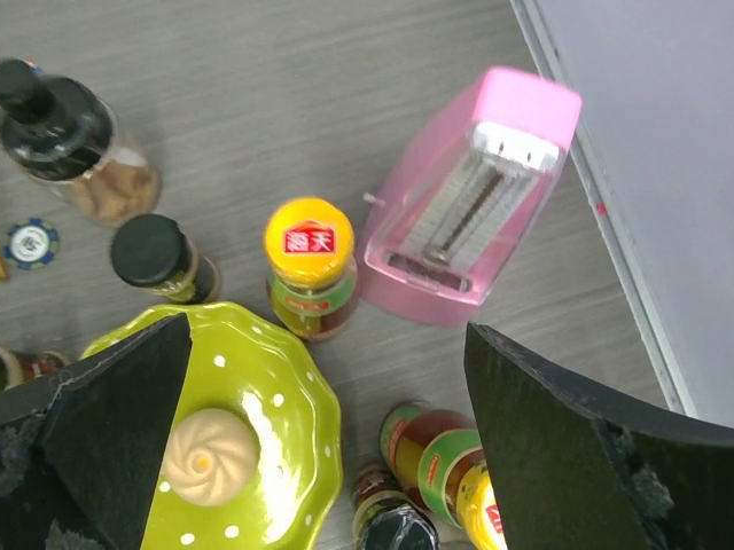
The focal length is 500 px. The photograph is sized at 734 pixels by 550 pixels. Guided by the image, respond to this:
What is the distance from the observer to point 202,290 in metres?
0.33

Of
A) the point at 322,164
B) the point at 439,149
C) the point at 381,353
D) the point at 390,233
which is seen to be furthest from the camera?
the point at 322,164

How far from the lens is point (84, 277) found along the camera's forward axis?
0.35m

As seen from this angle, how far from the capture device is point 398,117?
40.1 cm

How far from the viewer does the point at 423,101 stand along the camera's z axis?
40.6cm

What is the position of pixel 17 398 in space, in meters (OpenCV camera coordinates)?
(-0.061, 0.022, 0.082)

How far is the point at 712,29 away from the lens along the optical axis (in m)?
0.32

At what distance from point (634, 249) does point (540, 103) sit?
0.26 meters

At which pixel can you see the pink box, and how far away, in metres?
[459,201], 0.230 metres

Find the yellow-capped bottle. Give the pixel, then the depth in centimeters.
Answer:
(309, 258), 17.9 centimeters

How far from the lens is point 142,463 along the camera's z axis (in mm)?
112

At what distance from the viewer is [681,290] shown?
0.39m

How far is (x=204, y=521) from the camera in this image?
32.3 cm

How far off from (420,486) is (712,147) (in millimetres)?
294

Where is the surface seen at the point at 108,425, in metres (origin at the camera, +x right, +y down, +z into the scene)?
(-0.051, 0.030, 0.094)

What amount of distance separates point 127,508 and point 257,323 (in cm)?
23.5

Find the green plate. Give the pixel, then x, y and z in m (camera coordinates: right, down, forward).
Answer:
(270,378), at (-0.068, 0.073, 0.344)

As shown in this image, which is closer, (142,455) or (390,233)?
(142,455)

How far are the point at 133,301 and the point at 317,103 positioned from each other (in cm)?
21.0
